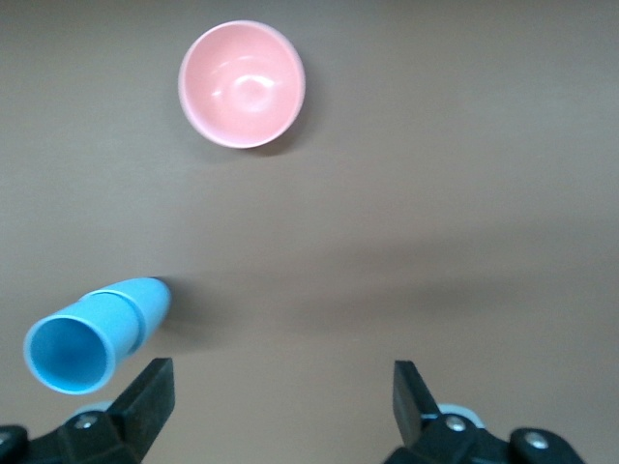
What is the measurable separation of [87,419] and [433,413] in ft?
0.330

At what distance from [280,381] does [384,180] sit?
0.304 metres

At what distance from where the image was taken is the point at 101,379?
34.6 cm

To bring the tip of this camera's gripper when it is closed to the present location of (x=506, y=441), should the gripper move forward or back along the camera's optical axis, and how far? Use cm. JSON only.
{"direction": "back", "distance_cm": 6.0}

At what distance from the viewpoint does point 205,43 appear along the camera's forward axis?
1.347 feet

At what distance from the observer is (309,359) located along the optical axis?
0.508 meters

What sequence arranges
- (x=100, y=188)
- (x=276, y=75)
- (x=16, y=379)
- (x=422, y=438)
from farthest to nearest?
(x=16, y=379) > (x=100, y=188) > (x=276, y=75) > (x=422, y=438)

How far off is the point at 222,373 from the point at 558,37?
0.609 m

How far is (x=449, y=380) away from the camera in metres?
0.513

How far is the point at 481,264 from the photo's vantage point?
1.613 feet

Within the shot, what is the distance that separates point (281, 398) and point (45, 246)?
1.228 ft

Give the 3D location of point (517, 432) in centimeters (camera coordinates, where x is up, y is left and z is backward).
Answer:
(-5.3, -5.5, -9.9)

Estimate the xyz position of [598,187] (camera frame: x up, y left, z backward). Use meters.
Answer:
(0.060, -0.370, -0.479)

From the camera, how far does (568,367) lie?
511 mm

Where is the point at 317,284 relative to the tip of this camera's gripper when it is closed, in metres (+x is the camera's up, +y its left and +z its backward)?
(-0.008, -0.018, -0.331)

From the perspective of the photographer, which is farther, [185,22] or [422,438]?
[185,22]

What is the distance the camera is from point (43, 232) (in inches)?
19.02

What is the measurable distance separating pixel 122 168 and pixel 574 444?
2.380ft

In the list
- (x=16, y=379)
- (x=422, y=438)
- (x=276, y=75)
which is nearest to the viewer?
(x=422, y=438)

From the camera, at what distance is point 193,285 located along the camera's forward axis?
1.621 feet

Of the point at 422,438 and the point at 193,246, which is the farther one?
the point at 193,246

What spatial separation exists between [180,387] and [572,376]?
0.541 m

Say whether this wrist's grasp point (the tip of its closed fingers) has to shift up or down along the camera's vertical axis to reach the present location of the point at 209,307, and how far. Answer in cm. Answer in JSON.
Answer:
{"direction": "down", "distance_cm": 3.9}

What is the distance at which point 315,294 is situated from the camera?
496 mm

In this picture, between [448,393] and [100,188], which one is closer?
[100,188]

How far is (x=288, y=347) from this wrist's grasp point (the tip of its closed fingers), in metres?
0.355

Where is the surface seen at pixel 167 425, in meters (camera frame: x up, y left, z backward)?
(-0.269, 0.202, -0.519)
